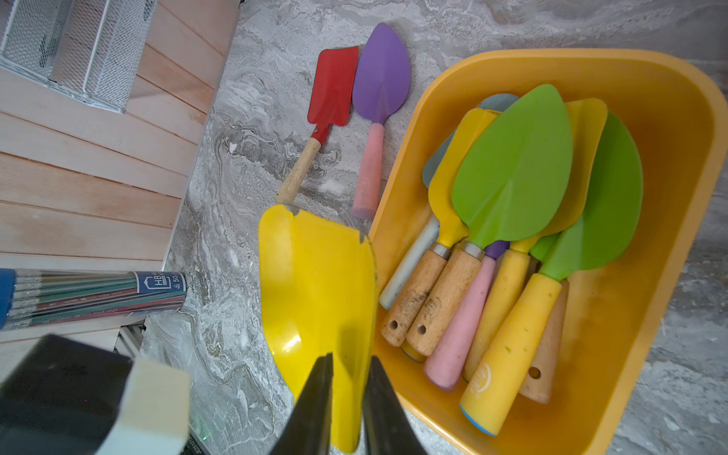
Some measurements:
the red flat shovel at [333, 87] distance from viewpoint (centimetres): 33.0
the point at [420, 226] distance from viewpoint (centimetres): 25.3
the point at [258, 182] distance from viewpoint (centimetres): 39.0
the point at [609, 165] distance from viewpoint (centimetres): 15.6
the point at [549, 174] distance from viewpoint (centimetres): 17.0
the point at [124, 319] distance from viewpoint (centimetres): 53.4
